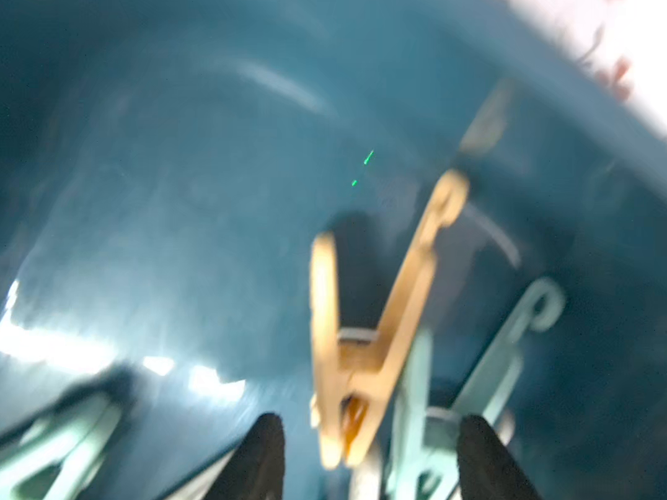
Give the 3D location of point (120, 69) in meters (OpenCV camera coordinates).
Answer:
(-0.045, -0.036, 0.089)

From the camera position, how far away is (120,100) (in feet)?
0.308

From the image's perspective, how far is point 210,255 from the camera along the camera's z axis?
4.31 inches

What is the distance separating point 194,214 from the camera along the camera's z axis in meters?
0.106

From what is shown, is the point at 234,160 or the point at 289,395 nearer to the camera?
the point at 234,160

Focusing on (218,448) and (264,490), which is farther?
(218,448)

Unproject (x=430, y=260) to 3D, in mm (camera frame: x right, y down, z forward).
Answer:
(26, 2, 107)

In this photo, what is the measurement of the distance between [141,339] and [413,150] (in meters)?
0.083

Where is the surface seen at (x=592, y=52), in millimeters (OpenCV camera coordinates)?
(74, -52, 107)

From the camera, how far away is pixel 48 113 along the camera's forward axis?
0.087m

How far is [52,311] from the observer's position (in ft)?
0.357

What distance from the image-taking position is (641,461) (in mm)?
92

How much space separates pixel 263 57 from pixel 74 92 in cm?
3.9

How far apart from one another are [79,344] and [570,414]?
0.128 m

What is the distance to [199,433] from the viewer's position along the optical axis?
0.407 feet

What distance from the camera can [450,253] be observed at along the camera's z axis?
115 millimetres

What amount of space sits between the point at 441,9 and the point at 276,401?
0.107m

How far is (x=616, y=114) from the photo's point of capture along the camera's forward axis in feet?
0.150

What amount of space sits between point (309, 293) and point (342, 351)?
0.055ft

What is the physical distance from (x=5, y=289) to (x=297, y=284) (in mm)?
66
